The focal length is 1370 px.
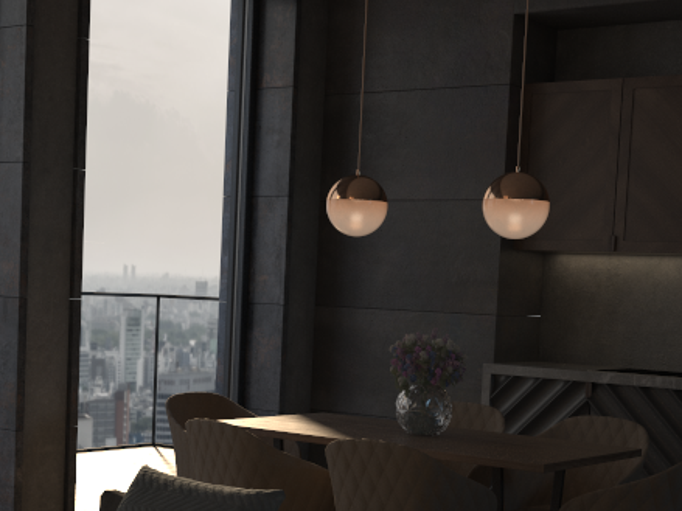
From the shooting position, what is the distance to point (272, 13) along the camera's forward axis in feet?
25.6

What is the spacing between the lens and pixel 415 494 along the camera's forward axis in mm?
4260

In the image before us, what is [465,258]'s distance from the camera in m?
7.38

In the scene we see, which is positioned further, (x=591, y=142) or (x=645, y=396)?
(x=591, y=142)

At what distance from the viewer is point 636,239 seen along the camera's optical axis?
697 centimetres

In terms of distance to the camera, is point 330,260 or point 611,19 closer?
point 611,19

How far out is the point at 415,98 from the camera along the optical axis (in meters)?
7.61

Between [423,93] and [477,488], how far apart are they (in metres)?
3.61

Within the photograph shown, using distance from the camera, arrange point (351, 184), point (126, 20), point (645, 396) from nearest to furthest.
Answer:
point (351, 184)
point (645, 396)
point (126, 20)

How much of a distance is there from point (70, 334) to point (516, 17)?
2.84 m

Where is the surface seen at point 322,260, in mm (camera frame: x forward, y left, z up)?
(7933, 108, -31)

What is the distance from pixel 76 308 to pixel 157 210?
1.02 metres

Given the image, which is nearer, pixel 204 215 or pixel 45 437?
pixel 45 437

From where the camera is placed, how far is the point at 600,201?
7093 mm

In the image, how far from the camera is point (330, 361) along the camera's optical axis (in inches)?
310

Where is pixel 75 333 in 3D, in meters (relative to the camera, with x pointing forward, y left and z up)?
(6.39, 1.24, -0.36)

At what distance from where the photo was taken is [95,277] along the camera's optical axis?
690cm

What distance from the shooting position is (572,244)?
716cm

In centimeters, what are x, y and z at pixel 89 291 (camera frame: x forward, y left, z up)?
(687, 126, -18)

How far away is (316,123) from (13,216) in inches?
89.7

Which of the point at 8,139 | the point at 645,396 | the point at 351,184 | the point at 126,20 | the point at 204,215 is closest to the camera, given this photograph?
the point at 351,184

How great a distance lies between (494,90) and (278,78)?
1.23m

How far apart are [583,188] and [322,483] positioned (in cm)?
299
